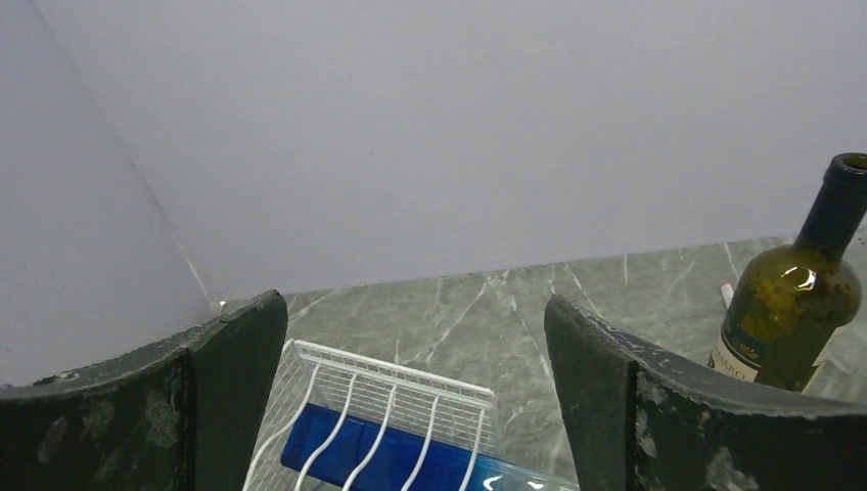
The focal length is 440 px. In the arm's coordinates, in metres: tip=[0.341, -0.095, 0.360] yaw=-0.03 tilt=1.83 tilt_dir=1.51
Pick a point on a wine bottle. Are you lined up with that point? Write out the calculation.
Wine bottle: at (795, 302)
Going straight down, the gripper lands: below the picture
Offset right in the picture ≈ 0.260 m
Offset up in the picture ≈ 0.130 m
Picture right, in the arm's axes = (cos(yaw), sin(yaw)) = (cos(-0.03), sin(-0.03)) = (1.000, -0.030)
Picture up, in the arm's axes = (-sin(yaw), cos(yaw)) = (0.030, 1.000)
Move = offset right * picture right + offset up * picture up = 0.260 * (1.000, -0.030) + 0.130 * (0.030, 1.000) = (0.264, 0.122) m
New position = tip + move = (0.341, -0.095) + (0.264, 0.122) = (0.605, 0.027) m
Length of the move = sqrt(0.264^2 + 0.122^2) = 0.291 m
Lined up (within 0.02 m)? 0.291 >= 0.02, so no
